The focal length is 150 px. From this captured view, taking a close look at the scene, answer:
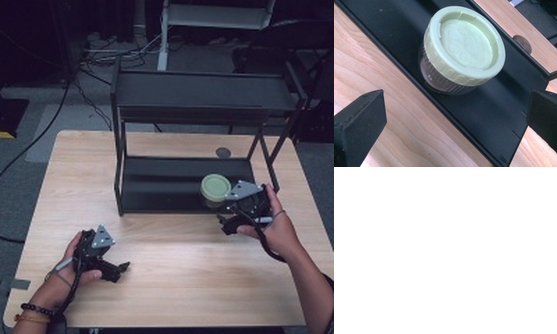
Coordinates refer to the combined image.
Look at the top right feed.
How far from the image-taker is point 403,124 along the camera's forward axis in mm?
174

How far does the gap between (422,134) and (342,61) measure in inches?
5.02

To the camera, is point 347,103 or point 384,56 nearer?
point 347,103

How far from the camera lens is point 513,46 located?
28.1 cm

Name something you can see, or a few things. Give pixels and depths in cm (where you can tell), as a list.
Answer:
- pale green lid [465, 47]: 14.6 cm
- black metal rack [399, 38]: 19.8 cm
- small round grey disc [521, 41]

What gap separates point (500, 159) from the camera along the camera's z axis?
185 millimetres

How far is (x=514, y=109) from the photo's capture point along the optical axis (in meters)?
0.225

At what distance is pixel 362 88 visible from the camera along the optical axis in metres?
0.173

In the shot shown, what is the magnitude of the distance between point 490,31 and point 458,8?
0.132 ft

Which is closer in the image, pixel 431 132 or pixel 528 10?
pixel 431 132

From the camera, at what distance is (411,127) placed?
6.95 inches

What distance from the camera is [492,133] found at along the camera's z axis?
19.6 centimetres

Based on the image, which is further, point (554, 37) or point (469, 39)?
point (554, 37)

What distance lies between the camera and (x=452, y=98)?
0.636 feet

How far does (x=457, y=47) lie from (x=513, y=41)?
0.184m

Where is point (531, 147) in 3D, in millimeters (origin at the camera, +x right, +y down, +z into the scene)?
(129, 96, 228)

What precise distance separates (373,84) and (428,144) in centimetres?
9.6

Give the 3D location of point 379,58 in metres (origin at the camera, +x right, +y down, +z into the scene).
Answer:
(-0.085, -0.033, 0.193)
